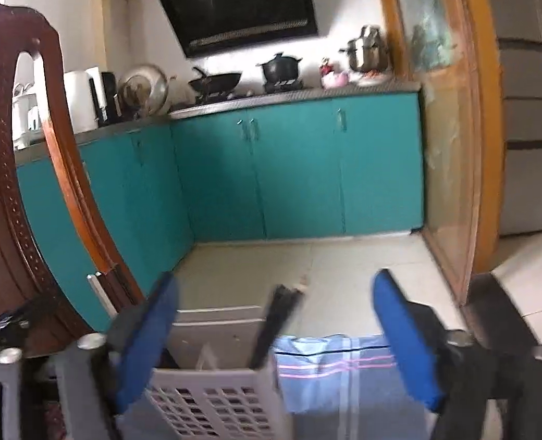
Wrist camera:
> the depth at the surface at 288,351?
45.0 centimetres
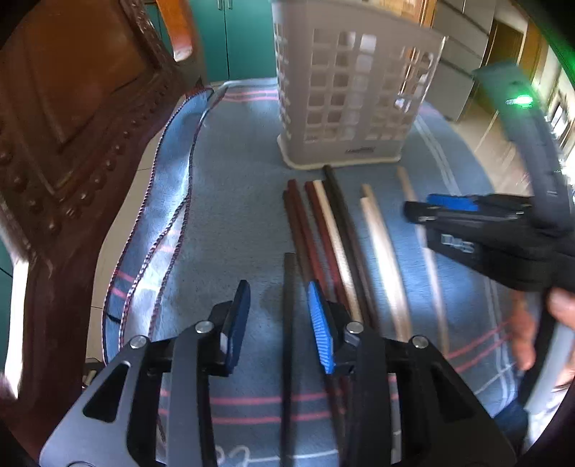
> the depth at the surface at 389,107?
15.7 centimetres
